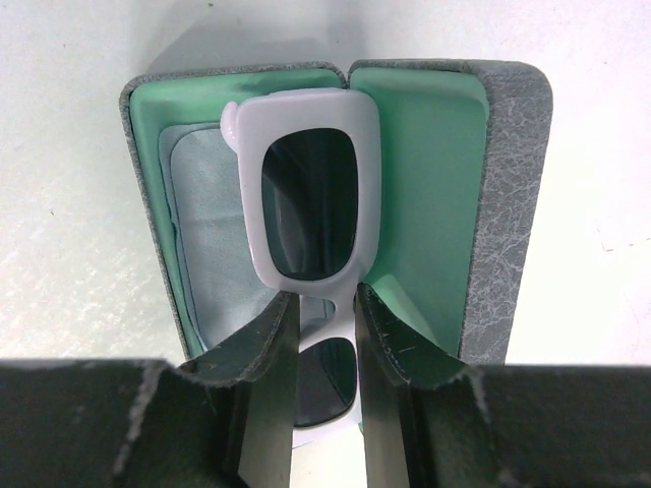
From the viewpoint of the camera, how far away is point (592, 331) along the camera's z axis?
11.59 inches

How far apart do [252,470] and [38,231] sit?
0.355 ft

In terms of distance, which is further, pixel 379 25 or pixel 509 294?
pixel 379 25

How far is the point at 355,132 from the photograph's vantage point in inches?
5.00

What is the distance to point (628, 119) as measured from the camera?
219mm

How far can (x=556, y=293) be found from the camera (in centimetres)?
25.7

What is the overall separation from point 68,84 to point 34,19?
0.017 m

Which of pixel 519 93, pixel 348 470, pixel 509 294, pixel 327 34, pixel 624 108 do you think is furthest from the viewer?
pixel 348 470

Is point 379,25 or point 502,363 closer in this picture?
point 502,363

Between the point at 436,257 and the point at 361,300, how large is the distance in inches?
1.19

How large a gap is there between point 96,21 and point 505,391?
0.138 m

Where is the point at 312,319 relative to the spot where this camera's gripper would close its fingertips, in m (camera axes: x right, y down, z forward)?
(-0.006, 0.012, 0.002)

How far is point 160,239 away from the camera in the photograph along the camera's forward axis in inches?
5.19

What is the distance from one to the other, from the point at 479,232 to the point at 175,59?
0.347ft

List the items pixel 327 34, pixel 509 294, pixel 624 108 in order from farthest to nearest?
pixel 624 108 → pixel 327 34 → pixel 509 294

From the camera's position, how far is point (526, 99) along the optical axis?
0.073m

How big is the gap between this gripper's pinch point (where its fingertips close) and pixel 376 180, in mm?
43

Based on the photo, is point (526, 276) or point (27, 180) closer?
point (27, 180)

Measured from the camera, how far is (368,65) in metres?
0.119

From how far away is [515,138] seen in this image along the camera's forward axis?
7.5cm

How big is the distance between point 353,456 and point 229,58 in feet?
0.730

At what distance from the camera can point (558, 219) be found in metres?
0.230

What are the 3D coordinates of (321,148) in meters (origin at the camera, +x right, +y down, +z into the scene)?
(-0.004, -0.030, 0.130)

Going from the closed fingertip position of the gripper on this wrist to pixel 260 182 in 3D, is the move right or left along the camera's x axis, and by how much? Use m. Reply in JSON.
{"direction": "left", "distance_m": 0.021}

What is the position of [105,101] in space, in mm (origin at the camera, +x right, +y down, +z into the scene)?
(-70, -43, 123)

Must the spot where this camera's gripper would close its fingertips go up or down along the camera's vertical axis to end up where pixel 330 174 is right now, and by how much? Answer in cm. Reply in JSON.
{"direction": "up", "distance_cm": 3.9}

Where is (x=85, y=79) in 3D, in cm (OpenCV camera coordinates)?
(-7.3, -4.8, 11.9)
